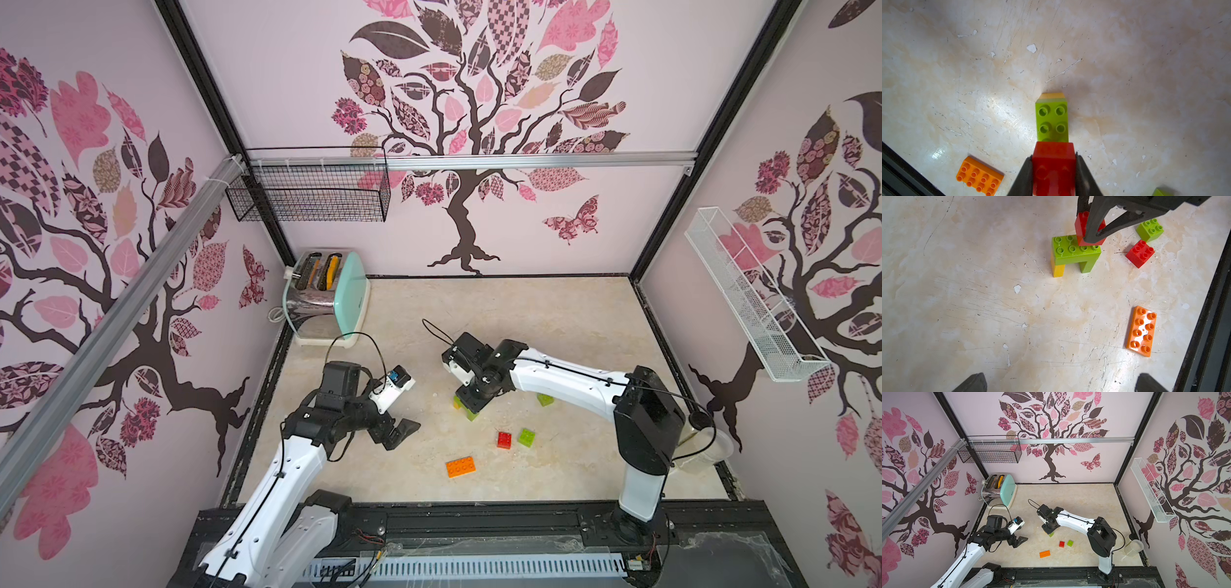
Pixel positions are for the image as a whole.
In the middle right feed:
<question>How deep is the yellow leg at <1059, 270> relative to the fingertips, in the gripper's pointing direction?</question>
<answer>17.1 centimeters</answer>
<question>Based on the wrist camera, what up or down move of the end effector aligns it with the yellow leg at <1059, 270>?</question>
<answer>0.3 centimeters up</answer>
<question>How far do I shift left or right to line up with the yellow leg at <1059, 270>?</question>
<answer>0.3 centimeters right</answer>
